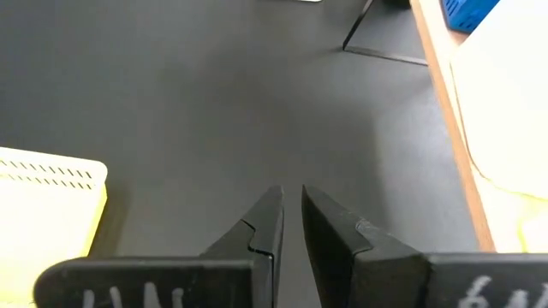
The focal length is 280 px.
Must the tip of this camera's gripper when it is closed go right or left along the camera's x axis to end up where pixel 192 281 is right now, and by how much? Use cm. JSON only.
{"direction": "left", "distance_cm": 2.1}

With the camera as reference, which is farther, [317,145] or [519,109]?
[317,145]

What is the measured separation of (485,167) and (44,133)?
38.7cm

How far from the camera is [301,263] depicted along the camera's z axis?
277mm

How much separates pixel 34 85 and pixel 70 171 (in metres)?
0.15

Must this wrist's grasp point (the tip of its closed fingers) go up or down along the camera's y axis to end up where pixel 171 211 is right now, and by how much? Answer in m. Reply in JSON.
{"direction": "down", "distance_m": 0.038}

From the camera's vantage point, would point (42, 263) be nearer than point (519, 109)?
No

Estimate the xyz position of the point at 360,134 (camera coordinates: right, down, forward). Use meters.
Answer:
(0.113, -0.025, 0.360)

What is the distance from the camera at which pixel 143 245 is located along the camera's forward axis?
256 millimetres

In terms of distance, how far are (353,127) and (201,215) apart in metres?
0.22

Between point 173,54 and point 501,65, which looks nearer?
point 501,65

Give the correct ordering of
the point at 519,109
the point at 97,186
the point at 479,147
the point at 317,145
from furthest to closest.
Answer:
1. the point at 317,145
2. the point at 97,186
3. the point at 479,147
4. the point at 519,109

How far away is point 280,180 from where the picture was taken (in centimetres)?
31.0

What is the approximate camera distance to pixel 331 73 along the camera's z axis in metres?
0.40

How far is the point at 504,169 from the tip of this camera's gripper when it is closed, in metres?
0.15

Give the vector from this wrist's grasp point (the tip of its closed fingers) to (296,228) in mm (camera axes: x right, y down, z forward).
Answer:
(14, 59, 181)

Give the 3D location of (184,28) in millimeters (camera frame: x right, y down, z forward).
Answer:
(-120, -171, 377)

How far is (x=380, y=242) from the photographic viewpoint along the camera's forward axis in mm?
64

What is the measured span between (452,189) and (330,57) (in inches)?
9.54

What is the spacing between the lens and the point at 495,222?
6.89 inches

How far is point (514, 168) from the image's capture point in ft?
0.57

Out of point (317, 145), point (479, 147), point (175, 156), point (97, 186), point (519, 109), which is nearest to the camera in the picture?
point (519, 109)

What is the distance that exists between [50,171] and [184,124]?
130mm

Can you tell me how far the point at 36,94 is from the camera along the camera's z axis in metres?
0.30

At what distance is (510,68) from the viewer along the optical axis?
171 mm

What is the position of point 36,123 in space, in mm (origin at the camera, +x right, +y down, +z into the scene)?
(-243, -31, 283)

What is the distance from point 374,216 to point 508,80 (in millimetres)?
186
